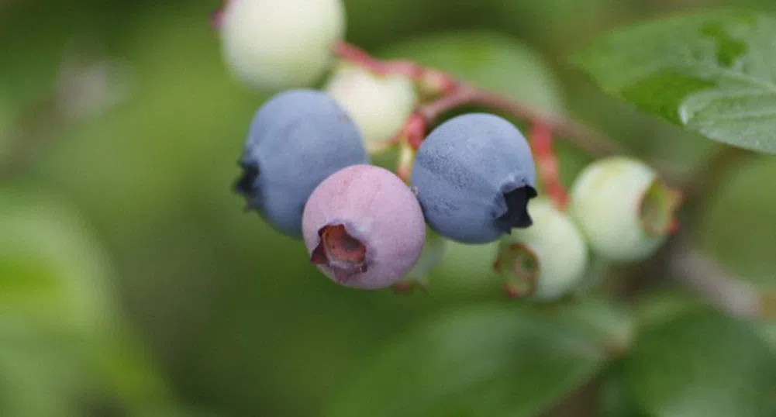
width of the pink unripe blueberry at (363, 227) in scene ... 1 cm
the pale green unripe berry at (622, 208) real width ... 1 cm
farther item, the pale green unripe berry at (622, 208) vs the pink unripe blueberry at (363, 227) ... the pale green unripe berry
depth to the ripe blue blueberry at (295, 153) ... 14 cm
